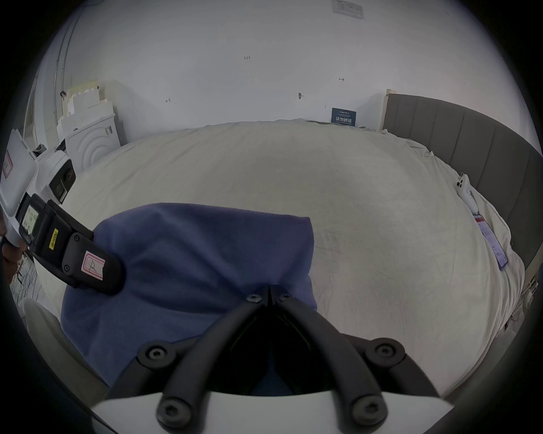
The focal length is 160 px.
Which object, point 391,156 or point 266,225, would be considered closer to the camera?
point 266,225

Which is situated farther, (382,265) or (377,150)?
(377,150)

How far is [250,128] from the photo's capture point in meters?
0.62

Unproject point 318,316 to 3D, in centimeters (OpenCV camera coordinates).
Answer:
(2.2, 4.7, 6.5)

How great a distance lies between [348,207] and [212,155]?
0.32 m

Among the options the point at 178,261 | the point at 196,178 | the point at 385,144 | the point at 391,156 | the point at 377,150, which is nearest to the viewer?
the point at 178,261

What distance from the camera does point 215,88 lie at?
31.96 inches

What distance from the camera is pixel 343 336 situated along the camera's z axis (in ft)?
0.17

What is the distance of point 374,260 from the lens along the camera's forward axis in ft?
0.47

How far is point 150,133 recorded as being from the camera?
3.290 feet

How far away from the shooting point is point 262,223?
0.13m

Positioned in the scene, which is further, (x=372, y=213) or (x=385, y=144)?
(x=385, y=144)

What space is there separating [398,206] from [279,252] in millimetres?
220

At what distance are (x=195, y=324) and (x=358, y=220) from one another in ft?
0.69

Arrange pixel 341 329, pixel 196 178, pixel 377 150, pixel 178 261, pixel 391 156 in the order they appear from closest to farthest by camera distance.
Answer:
pixel 341 329
pixel 178 261
pixel 196 178
pixel 391 156
pixel 377 150

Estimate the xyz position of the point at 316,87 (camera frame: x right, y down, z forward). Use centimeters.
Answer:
(28.6, -83.5, 78.3)

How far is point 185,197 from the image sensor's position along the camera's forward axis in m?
0.23

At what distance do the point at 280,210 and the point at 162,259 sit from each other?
144 millimetres

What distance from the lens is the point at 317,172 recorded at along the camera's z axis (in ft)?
0.90

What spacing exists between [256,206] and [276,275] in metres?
0.11

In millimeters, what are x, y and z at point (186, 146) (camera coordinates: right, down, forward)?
(-276, -231, 442)

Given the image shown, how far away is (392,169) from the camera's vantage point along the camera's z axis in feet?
0.99

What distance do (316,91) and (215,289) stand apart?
1155mm
